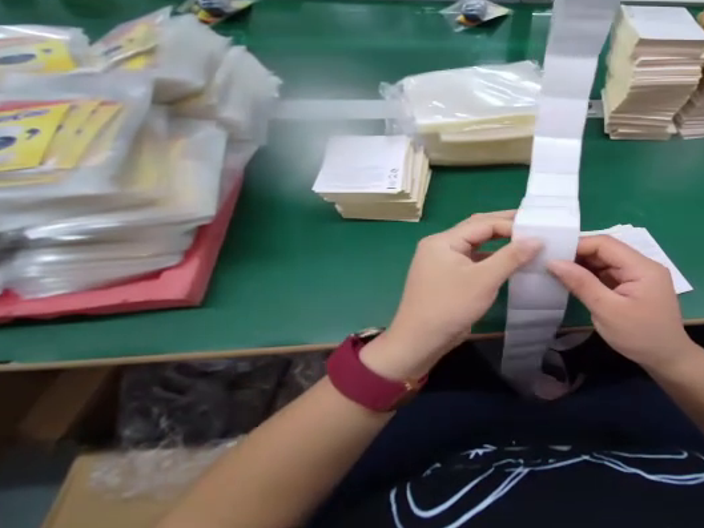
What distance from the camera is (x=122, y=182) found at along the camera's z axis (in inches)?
14.45

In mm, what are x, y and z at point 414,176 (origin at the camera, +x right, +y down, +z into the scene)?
(54, -106, 385)

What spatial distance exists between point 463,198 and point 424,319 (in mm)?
223

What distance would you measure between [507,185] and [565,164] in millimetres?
102

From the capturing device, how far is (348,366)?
0.894 feet

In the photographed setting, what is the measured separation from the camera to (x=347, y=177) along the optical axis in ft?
1.245

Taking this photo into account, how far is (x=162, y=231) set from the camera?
0.376 meters

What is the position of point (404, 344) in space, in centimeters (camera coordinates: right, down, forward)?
(3.1, 6.0, 25.1)

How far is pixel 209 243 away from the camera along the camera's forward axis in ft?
1.333

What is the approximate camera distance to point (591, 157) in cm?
42.7

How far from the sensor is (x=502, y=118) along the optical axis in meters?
0.354

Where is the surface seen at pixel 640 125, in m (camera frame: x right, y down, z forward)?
(0.314, -0.207, 0.381)

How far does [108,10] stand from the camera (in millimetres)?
933

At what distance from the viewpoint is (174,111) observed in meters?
0.423
